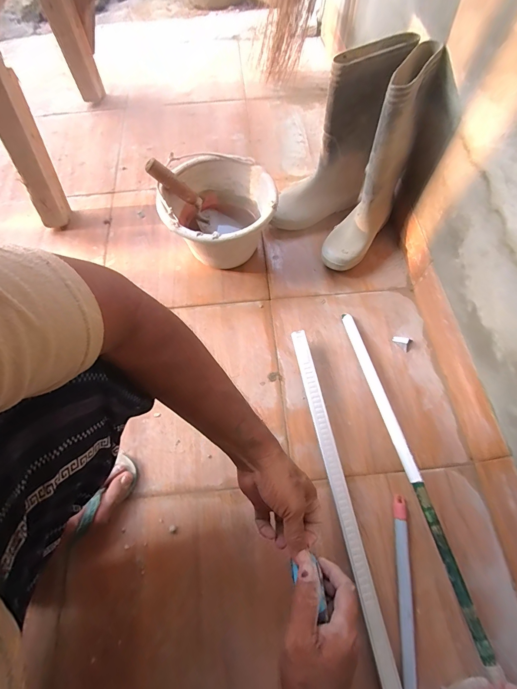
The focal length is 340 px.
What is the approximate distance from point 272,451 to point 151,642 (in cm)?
39.5

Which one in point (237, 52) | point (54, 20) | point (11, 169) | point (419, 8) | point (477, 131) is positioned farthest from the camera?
point (237, 52)

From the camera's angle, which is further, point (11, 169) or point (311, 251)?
point (11, 169)

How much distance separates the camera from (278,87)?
3.783 feet

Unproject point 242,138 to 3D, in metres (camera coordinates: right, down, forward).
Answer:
(-0.050, -0.629, 1.029)

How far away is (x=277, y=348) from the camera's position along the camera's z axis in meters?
0.728

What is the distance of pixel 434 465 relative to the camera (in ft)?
2.063

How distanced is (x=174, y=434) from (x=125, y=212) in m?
0.620

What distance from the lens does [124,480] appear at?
60.1cm

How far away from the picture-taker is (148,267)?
0.824 metres

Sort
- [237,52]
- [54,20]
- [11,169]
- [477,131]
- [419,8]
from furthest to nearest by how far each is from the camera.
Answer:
[237,52] > [11,169] > [54,20] > [419,8] > [477,131]

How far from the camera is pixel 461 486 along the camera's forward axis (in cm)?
61.4

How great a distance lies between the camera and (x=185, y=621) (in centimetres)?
53.1

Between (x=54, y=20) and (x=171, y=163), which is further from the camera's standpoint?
(x=54, y=20)

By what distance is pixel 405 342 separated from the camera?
72.5 centimetres

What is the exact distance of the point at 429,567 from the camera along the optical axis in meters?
0.591

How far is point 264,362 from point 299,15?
112.5 centimetres

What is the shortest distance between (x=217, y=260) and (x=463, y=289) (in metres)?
0.509

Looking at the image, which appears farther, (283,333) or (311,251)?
(311,251)

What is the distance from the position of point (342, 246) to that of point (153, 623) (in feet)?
2.587

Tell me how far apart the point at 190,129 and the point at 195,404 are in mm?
1025

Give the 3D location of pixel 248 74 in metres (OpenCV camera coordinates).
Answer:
(-0.035, -0.934, 1.162)

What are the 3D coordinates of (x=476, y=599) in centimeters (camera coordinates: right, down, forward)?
(35.5, 41.5, 54.8)
